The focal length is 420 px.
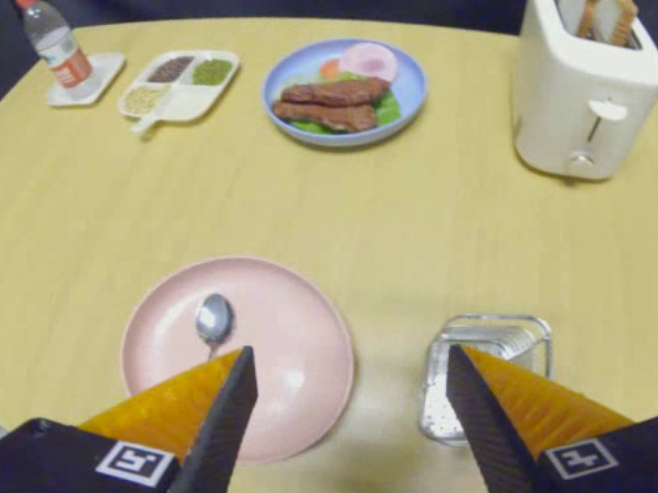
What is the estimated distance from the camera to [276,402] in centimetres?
32.1

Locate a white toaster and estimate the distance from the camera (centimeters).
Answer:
(582, 88), 29.3 centimeters

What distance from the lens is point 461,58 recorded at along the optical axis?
20.35 inches

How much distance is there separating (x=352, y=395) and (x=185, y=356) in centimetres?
14.6

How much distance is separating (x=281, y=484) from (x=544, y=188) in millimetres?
411

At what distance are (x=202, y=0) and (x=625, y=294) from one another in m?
0.887

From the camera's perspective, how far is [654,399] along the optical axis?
10.63 inches

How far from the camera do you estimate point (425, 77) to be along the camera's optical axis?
0.463m

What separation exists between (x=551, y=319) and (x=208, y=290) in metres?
0.306

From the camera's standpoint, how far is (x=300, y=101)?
455mm

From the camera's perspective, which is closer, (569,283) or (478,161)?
(569,283)

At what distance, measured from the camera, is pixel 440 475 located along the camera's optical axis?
0.908 ft

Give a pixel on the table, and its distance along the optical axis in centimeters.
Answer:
(51, 221), 43.7 centimeters

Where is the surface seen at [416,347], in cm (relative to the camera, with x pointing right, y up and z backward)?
(7.2, -9.9, -34.2)

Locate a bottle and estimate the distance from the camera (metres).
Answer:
(54, 39), 0.434 metres

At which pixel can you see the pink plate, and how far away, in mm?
[289,336], 348 mm

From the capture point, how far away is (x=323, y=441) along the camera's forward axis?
0.305 meters

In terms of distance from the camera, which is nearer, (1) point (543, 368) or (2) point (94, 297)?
(1) point (543, 368)

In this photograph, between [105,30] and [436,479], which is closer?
[436,479]

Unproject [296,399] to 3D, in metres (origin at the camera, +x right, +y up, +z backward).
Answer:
(-0.027, -0.144, -0.320)

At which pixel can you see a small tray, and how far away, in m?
[178, 85], 0.511 m

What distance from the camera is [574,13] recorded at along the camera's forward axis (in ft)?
0.995

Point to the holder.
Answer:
(489,339)
